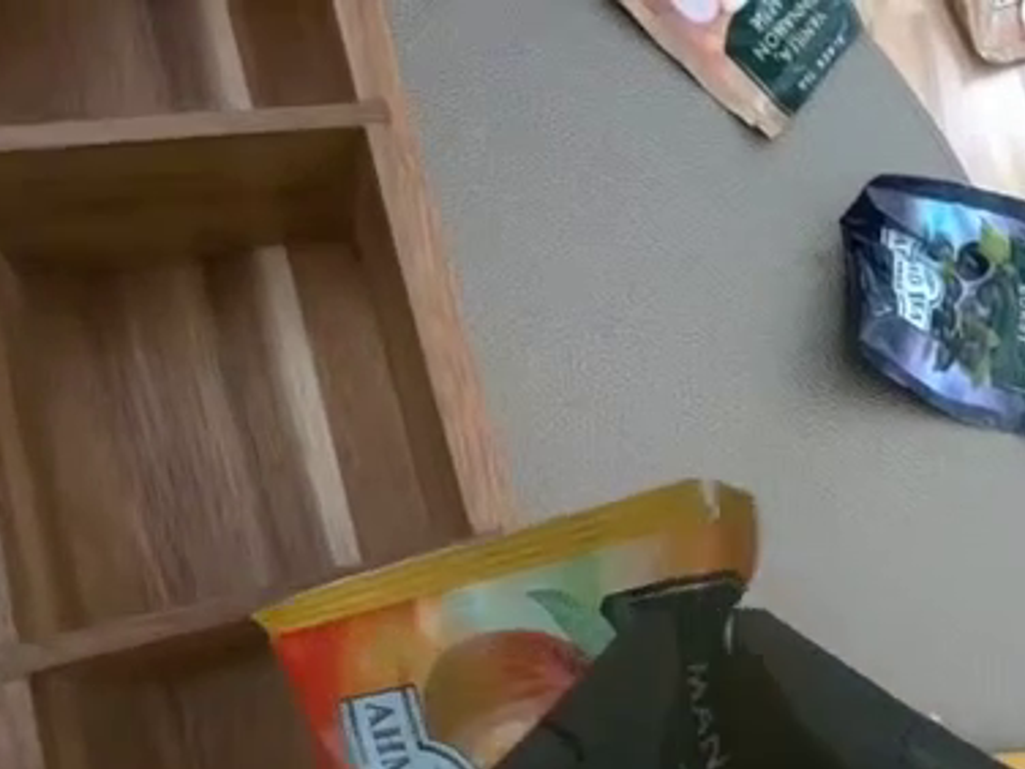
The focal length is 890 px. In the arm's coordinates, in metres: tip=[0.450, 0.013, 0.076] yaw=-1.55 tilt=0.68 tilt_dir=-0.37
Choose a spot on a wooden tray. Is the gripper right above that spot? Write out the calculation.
Wooden tray: pixel (186, 366)
Going straight down, the gripper lands at: (558, 681)
Error right in the image ≈ -0.077 m
Error up in the image ≈ 0.058 m
Image right, in the arm's axes = (cos(yaw), sin(yaw)) = (cos(-1.55), sin(-1.55)) = (0.021, -1.000)
Image up, in the arm's axes = (-sin(yaw), cos(yaw)) = (1.000, 0.021)
Move = error right × image right + error up × image up = -0.077 × (0.021, -1.000) + 0.058 × (1.000, 0.021) = (0.056, 0.078) m
Goal = tip + move = (0.450, 0.013) + (0.056, 0.078) = (0.506, 0.091) m
Length of the move = √(0.056² + 0.078²) = 0.096 m
Lined up (within 0.02 m)? 0.096 ≥ 0.02, so no
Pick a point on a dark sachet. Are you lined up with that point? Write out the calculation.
Dark sachet: pixel (963, 254)
Going straight down, the gripper lands at: (558, 681)
Error right in the image ≈ 0.106 m
Error up in the image ≈ 0.113 m
Image right, in the arm's axes = (cos(yaw), sin(yaw)) = (cos(-1.55), sin(-1.55)) = (0.021, -1.000)
Image up, in the arm's axes = (-sin(yaw), cos(yaw)) = (1.000, 0.021)
Move = error right × image right + error up × image up = 0.106 × (0.021, -1.000) + 0.113 × (1.000, 0.021) = (0.115, -0.104) m
Goal = tip + move = (0.450, 0.013) + (0.115, -0.104) = (0.565, -0.091) m
Length of the move = √(0.115² + (-0.104)²) = 0.155 m
Lined up (within 0.02 m)? 0.155 ≥ 0.02, so no
